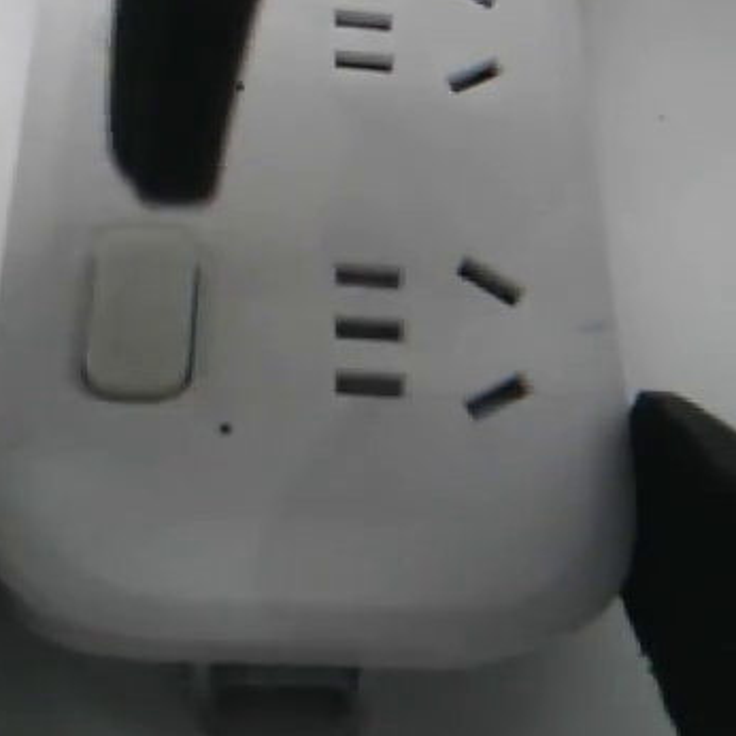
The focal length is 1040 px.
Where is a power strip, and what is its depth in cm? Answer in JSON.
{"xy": [318, 479], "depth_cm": 10.1}
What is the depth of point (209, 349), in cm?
10.5
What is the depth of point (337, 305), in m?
0.108
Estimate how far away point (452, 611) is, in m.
0.098
